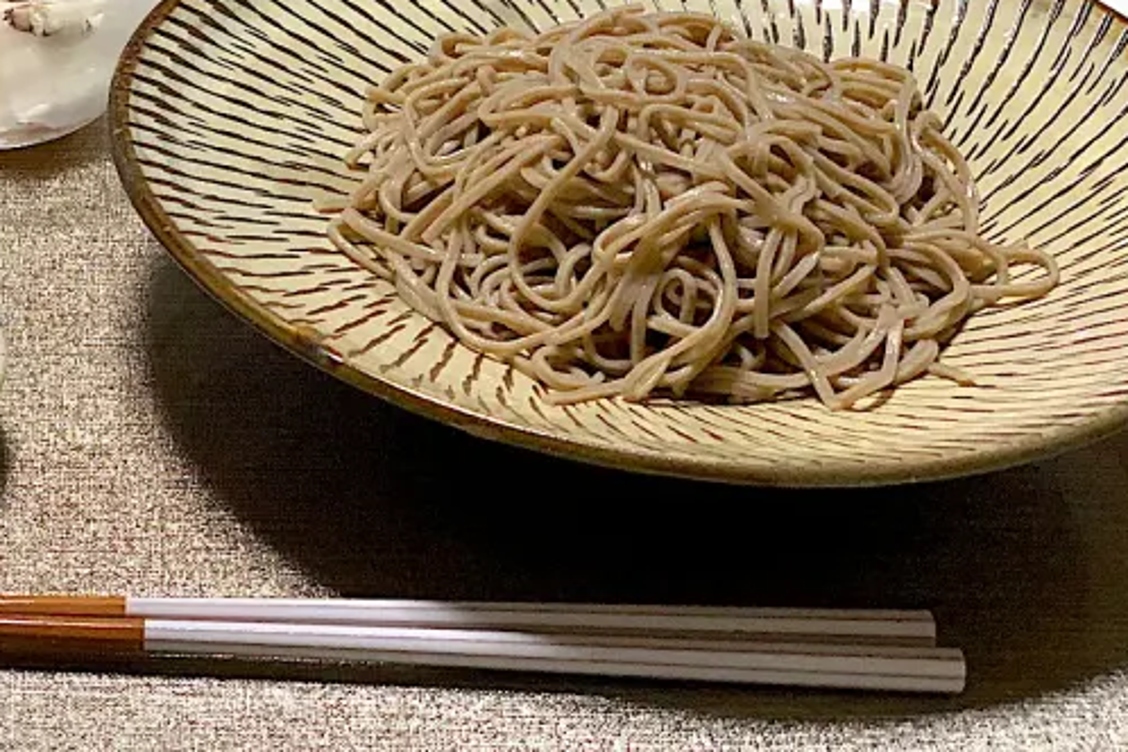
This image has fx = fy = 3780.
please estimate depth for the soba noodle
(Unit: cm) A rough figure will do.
79 cm.
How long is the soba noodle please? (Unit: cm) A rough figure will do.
15 cm.
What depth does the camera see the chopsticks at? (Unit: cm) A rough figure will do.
72 cm.
